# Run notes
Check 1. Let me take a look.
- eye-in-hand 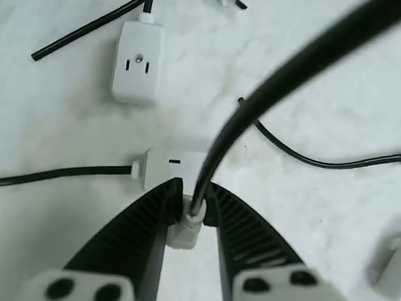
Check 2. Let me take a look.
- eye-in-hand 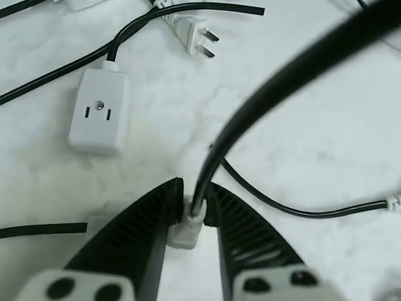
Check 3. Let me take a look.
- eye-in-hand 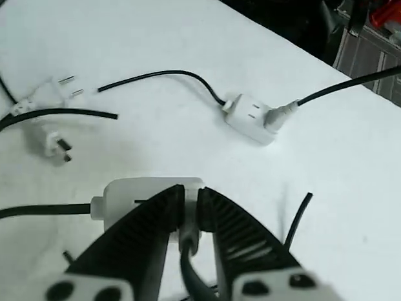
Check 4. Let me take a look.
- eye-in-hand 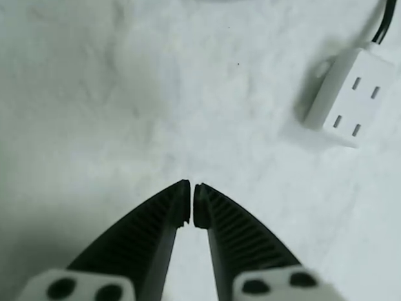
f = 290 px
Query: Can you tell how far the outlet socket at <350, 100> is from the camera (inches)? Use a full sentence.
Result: The distance from the camera to the outlet socket at <350, 100> comes out to 6.1 in.
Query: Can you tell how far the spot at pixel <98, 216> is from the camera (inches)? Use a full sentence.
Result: The estimated depth of the spot at pixel <98, 216> from the camera is 7.1 in.
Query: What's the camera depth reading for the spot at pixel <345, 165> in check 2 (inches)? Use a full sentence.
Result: Measured from the camera, the spot at pixel <345, 165> in check 2 is 7.7 in away.
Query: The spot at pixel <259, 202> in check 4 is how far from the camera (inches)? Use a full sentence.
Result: The camera sees the spot at pixel <259, 202> in check 4 at a depth of 7.2 in.
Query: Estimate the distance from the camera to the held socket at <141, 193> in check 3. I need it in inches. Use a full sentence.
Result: The depth of the held socket at <141, 193> in check 3 is 5.6 in.
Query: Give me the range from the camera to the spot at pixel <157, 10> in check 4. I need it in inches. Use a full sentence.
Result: From the look of it, the spot at pixel <157, 10> in check 4 is 6.4 in from the camera.
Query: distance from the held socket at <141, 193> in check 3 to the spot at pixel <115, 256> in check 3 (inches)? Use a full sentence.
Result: The distance of the held socket at <141, 193> in check 3 from the spot at pixel <115, 256> in check 3 is about 2.1 in.
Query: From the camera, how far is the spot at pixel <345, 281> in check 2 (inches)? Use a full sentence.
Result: The depth of the spot at pixel <345, 281> in check 2 is 6.7 in.
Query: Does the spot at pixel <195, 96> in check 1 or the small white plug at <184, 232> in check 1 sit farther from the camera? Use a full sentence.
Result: Between the spot at pixel <195, 96> in check 1 and the small white plug at <184, 232> in check 1, the greater distance from the camera belongs to the spot at pixel <195, 96> in check 1.
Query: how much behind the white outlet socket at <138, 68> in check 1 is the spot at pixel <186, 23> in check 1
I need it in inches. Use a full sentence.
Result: Along the depth axis, the spot at pixel <186, 23> in check 1 lies beyond the white outlet socket at <138, 68> in check 1 by 1.2 in.
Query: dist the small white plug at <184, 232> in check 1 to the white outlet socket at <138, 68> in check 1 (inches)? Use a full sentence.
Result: The small white plug at <184, 232> in check 1 and the white outlet socket at <138, 68> in check 1 sit about 4.2 in from each other.
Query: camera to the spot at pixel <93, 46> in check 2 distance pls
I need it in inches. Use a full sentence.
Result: Measured from the camera, the spot at pixel <93, 46> in check 2 is 8.3 in away.
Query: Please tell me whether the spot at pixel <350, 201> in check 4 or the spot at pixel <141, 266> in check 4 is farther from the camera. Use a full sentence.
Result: Between the spot at pixel <350, 201> in check 4 and the spot at pixel <141, 266> in check 4, the greater distance from the camera belongs to the spot at pixel <350, 201> in check 4.
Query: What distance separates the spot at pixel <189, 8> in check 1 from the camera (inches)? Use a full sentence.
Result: The image puts the spot at pixel <189, 8> in check 1 at a depth of 8.5 in.
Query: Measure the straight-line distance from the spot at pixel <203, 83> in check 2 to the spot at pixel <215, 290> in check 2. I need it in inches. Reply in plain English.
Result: Straight-line distance, the spot at pixel <203, 83> in check 2 to the spot at pixel <215, 290> in check 2: 5.3 in.
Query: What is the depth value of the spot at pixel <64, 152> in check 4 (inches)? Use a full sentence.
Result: The spot at pixel <64, 152> in check 4 sits 6.9 in from the camera.
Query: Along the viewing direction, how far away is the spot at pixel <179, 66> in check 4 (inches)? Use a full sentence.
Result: Seen from the camera, the spot at pixel <179, 66> in check 4 lies at a depth of 6.7 in.
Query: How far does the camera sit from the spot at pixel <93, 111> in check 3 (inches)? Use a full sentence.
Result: The camera sees the spot at pixel <93, 111> in check 3 at a depth of 9.5 in.
